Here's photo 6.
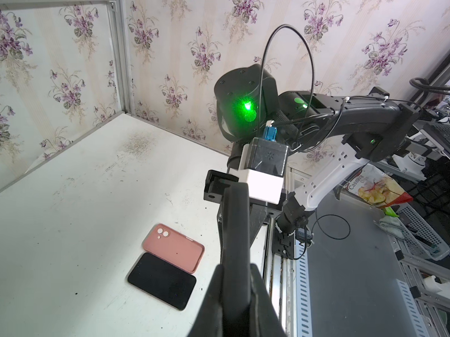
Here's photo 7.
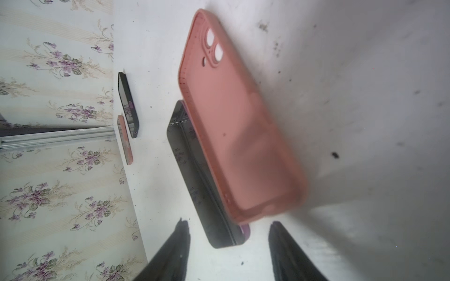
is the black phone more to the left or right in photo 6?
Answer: left
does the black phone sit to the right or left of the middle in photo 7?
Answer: left
